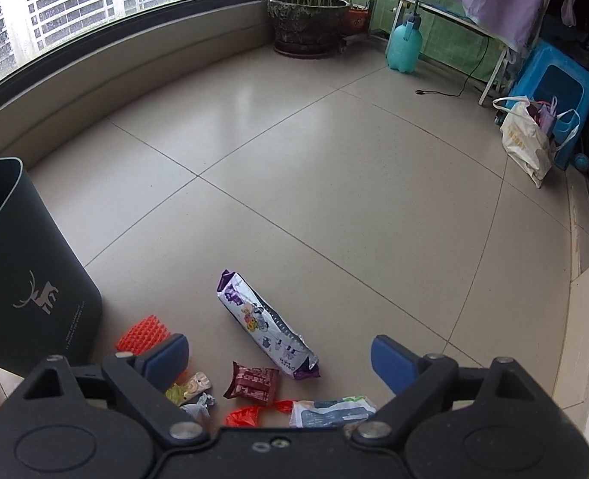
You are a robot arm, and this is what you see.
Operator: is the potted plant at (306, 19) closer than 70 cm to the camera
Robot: no
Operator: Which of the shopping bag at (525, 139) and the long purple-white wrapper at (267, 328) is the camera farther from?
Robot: the shopping bag
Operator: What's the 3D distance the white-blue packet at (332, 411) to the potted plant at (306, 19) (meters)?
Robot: approximately 1.389 m
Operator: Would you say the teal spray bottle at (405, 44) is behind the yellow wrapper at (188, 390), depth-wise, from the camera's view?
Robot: yes
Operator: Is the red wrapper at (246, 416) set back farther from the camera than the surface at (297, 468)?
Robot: yes
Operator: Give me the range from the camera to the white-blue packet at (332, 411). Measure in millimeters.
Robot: approximately 392 mm
